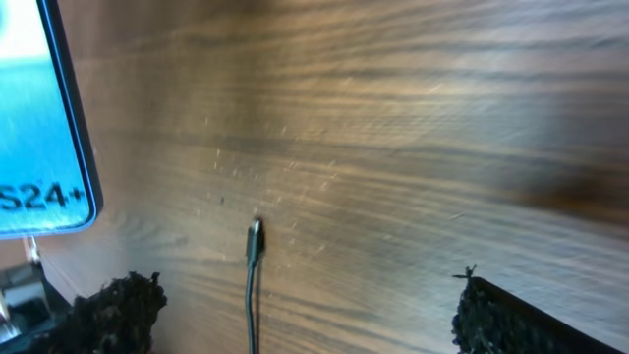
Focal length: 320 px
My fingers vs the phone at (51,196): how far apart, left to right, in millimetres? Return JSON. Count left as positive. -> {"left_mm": 86}
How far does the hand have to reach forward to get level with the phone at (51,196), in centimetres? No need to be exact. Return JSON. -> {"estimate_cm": 2}
